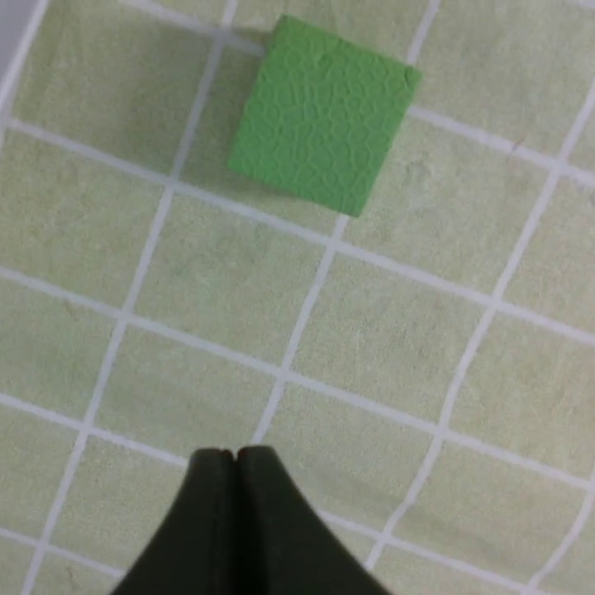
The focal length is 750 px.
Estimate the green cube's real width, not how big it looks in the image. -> about 0.033 m
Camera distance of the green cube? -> about 0.166 m
